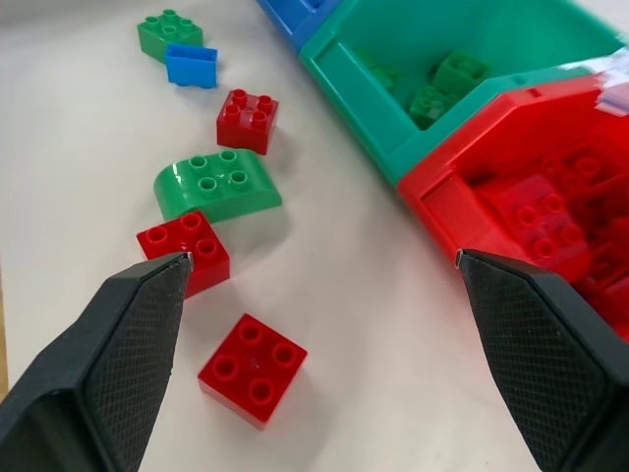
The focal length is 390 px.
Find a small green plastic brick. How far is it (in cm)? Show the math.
Position in the image: (228, 184)
Edge pixels: (158, 201), (266, 173)
Size in pixels = sqrt((266 - 158)^2 + (201 - 173)^2) = 112 px
True size: about 5.9 cm
Distance = focal length * true size / size in pixels = 390 * 5.9 / 112 = 20.5 cm
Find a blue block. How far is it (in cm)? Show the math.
Position in the image: (191, 64)
Edge pixels: (166, 64), (215, 68)
Size in pixels = sqrt((215 - 166)^2 + (68 - 64)^2) = 49 px
True size: about 3.2 cm
Distance = focal length * true size / size in pixels = 390 * 3.2 / 49 = 25.5 cm
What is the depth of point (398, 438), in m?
0.166
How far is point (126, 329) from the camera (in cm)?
6.6
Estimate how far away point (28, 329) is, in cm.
16.7
